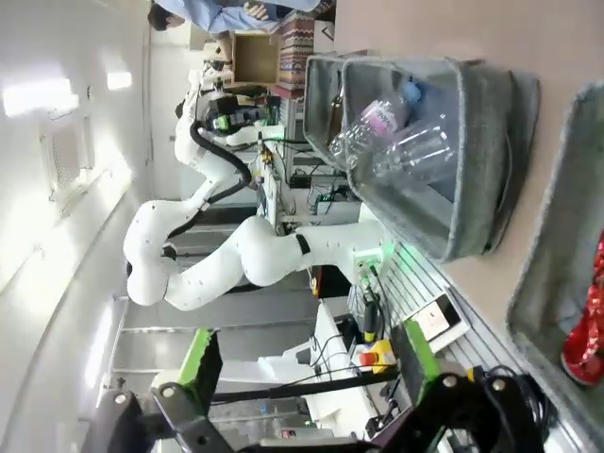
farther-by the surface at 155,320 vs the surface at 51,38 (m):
1.56
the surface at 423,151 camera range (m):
0.49
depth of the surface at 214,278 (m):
0.83
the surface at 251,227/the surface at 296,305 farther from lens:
surface at 296,305
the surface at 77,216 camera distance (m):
2.59
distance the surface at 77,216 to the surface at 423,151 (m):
3.04
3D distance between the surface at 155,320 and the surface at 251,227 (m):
3.15
